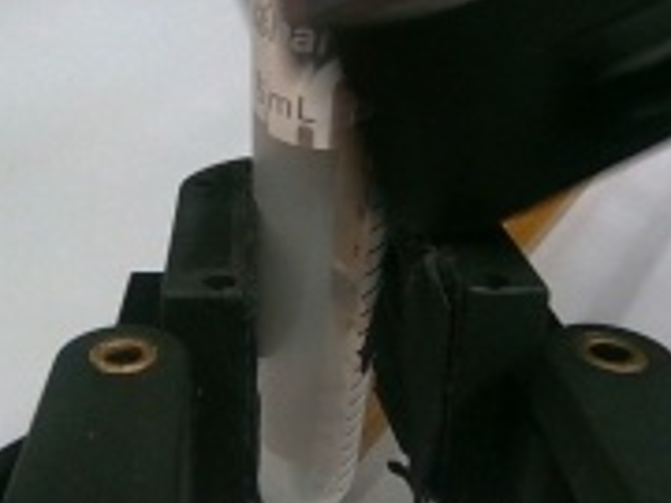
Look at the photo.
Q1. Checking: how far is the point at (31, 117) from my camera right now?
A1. About 33.0 centimeters from the camera.

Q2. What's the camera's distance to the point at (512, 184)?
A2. I'd estimate 9.6 centimeters.

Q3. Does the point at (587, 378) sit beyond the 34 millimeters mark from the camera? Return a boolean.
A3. True

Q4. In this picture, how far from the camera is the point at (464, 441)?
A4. Roughly 8.1 centimeters.

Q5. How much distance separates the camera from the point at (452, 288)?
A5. Its depth is about 7.6 centimeters.

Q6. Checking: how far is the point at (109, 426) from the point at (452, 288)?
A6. They're about 3.3 centimeters apart.

